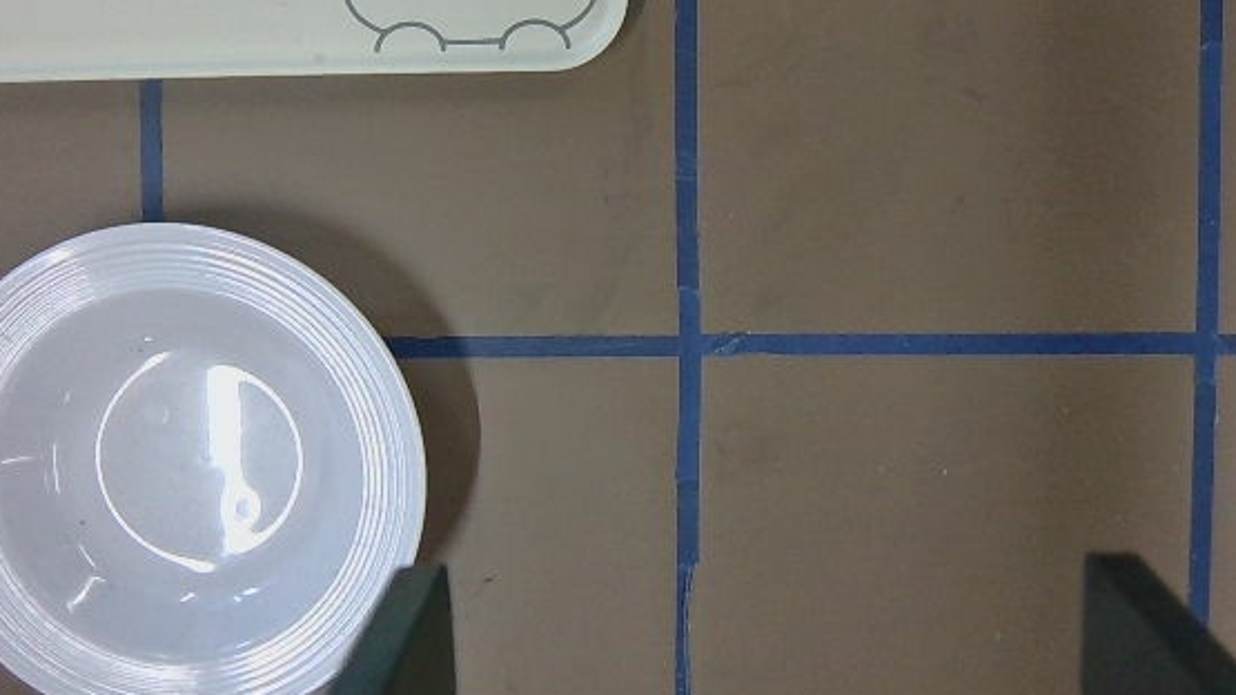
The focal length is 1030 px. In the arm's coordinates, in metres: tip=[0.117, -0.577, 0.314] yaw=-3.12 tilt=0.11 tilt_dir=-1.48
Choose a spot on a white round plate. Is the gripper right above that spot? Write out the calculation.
White round plate: at (197, 466)
Going straight down, the gripper lands at: (719, 344)
Offset right in the image ≈ -0.241 m
Offset up in the image ≈ -0.051 m
Image right, in the arm's axes = (cos(yaw), sin(yaw)) = (cos(-3.12), sin(-3.12)) = (-1.000, -0.022)
Image up, in the arm's axes = (-sin(yaw), cos(yaw)) = (0.022, -1.000)
Move = offset right * image right + offset up * image up = -0.241 * (-1.000, -0.022) + (-0.051) * (0.022, -1.000) = (0.240, 0.056) m
Goal = tip + move = (0.117, -0.577) + (0.240, 0.056) = (0.357, -0.521) m
Distance to move = sqrt(0.240^2 + 0.056^2) = 0.246 m
Lined up (within 0.02 m)? 0.246 >= 0.02, so no
